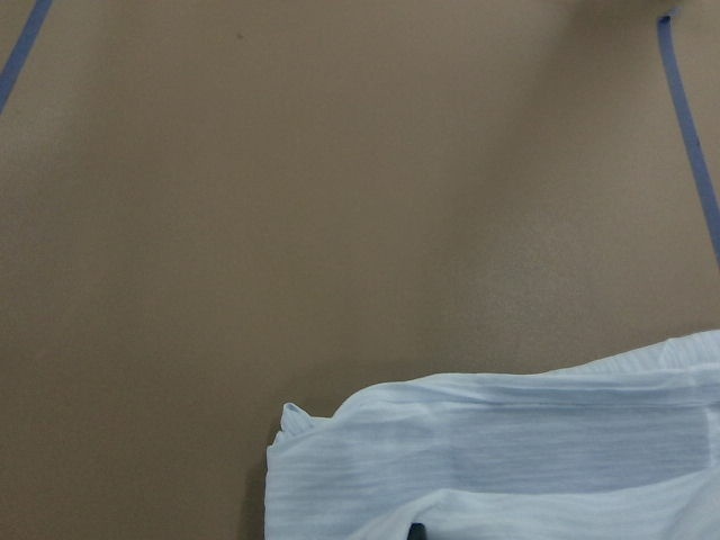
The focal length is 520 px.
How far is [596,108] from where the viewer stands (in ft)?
1.048

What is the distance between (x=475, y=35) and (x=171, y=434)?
29.4cm

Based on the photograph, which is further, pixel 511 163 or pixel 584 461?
pixel 511 163

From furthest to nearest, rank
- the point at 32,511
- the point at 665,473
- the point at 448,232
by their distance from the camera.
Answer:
the point at 448,232 > the point at 665,473 > the point at 32,511

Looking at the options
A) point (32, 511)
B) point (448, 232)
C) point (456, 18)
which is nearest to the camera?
point (32, 511)

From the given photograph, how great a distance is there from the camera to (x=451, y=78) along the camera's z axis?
0.319 metres

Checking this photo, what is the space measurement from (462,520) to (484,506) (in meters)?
0.011

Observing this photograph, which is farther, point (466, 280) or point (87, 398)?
point (466, 280)

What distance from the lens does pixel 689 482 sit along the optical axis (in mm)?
223

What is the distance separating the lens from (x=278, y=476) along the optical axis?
0.209 m

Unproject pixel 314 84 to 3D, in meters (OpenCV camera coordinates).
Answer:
(-0.027, -0.110, 0.307)

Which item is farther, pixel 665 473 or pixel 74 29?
pixel 74 29

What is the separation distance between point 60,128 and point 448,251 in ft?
0.707

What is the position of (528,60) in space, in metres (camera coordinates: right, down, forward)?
(0.107, -0.135, 0.332)

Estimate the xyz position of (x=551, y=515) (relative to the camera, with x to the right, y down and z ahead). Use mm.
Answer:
(77, 98, 210)

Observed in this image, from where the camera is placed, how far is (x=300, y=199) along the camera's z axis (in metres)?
0.273

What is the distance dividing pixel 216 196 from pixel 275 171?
0.033 metres

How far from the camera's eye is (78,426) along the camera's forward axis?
0.216 m

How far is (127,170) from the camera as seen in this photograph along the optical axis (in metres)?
0.271

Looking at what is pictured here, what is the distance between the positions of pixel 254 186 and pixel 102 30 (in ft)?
0.472

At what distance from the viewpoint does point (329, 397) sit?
230 millimetres

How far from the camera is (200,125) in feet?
0.943

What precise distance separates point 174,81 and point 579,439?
28.0 cm
